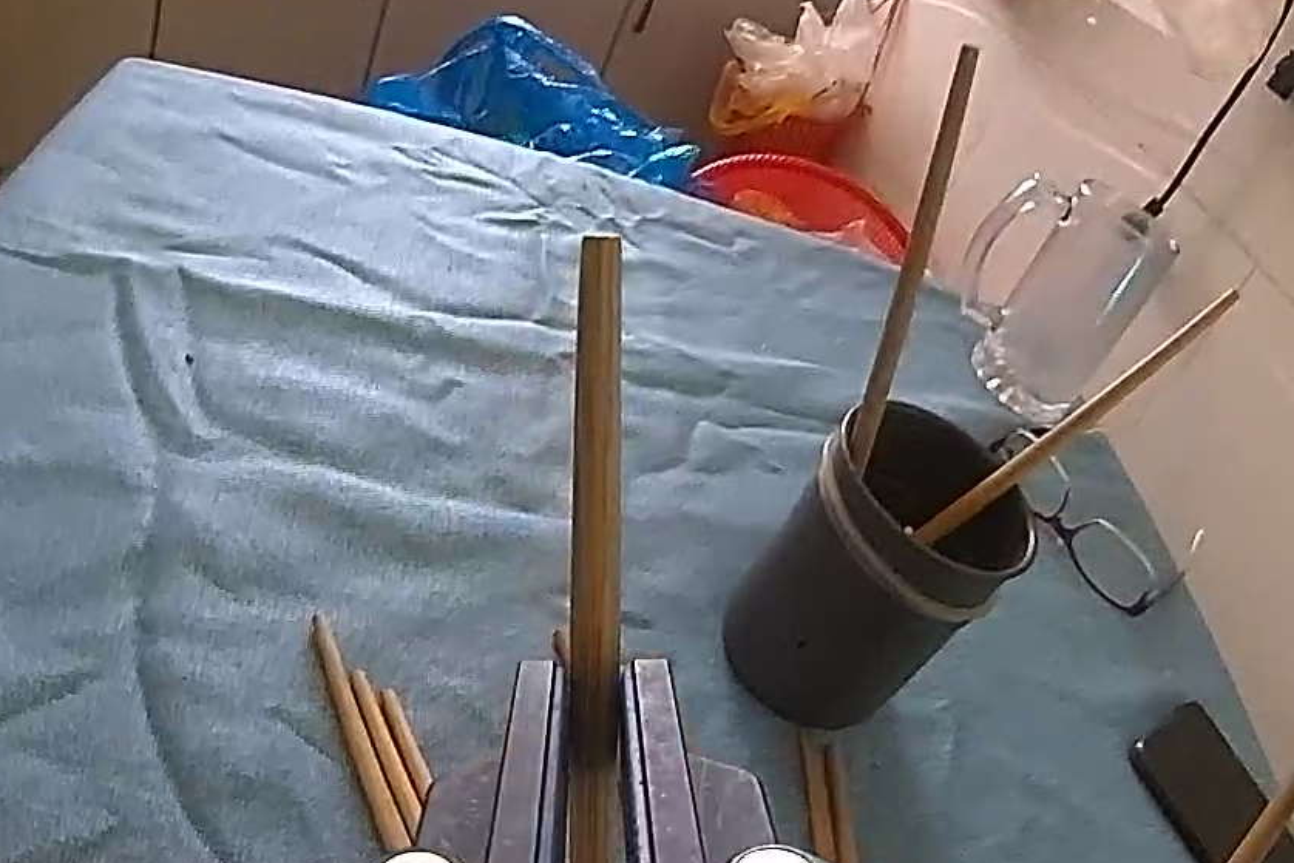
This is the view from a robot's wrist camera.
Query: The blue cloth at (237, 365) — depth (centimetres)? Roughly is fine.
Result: 37 centimetres
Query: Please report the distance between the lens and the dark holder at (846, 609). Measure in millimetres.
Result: 302 millimetres
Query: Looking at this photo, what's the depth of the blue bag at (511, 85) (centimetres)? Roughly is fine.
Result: 91 centimetres
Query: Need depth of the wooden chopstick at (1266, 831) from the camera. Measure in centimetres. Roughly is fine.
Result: 17 centimetres
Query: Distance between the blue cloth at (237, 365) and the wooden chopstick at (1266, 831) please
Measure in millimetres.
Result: 384 millimetres
